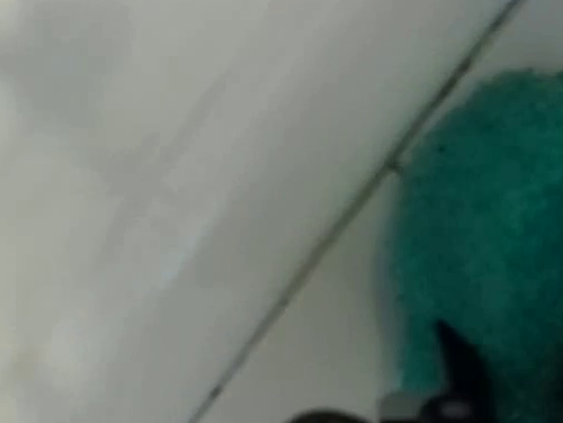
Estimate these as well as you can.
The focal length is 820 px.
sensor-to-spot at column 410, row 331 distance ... 167 mm
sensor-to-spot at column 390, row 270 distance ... 183 mm
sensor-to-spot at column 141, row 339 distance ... 178 mm
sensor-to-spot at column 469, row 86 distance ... 171 mm
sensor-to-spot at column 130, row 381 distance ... 181 mm
